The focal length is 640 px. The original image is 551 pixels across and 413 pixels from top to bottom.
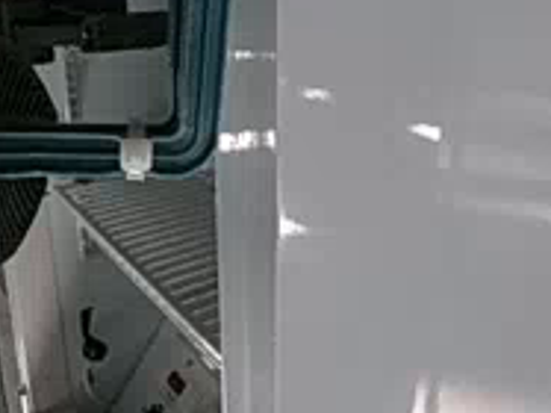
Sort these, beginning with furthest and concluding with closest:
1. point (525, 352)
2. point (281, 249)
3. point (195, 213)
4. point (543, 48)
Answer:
1. point (195, 213)
2. point (525, 352)
3. point (543, 48)
4. point (281, 249)

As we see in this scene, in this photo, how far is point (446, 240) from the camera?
308mm

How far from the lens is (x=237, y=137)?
0.770ft

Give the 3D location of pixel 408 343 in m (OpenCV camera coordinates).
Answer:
(0.063, 0.065, 0.316)

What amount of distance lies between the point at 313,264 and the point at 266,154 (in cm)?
5.3

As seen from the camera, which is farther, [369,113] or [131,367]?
[131,367]

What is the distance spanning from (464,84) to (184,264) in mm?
315

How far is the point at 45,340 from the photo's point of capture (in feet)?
2.544

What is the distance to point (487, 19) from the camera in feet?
0.904

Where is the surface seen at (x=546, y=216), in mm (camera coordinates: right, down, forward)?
(148, 5, 356)

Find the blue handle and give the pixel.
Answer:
(86, 143)

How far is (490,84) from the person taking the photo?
0.291 metres

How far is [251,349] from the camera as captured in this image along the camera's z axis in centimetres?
26.7

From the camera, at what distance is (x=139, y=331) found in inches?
32.92

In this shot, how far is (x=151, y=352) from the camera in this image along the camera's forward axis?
0.834 metres

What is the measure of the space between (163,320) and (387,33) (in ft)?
2.243

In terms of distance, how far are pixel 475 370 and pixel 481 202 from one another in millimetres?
104

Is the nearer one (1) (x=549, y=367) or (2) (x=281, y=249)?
(2) (x=281, y=249)
